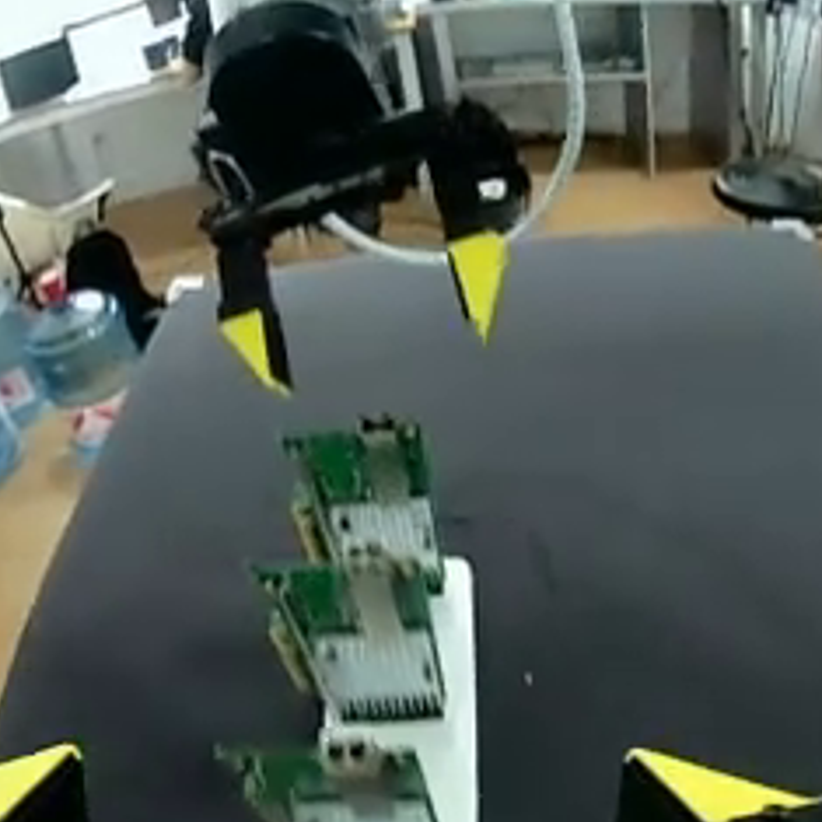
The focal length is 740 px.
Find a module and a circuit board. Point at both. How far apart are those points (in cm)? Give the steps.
Module: at (358, 477), depth ≈ 33.9 cm
Circuit board: at (351, 792), depth ≈ 23.0 cm
Offset in the image plane ≈ 10.6 cm
Depth offset = 33.9 − 23.0 = 10.9 cm
Straight-line distance = √(offset in the image plane² + depth offset²) = √(10.6² + 10.9²) = 15.2 cm
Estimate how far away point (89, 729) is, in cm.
41.1
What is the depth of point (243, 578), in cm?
47.3
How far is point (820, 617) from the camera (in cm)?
36.0
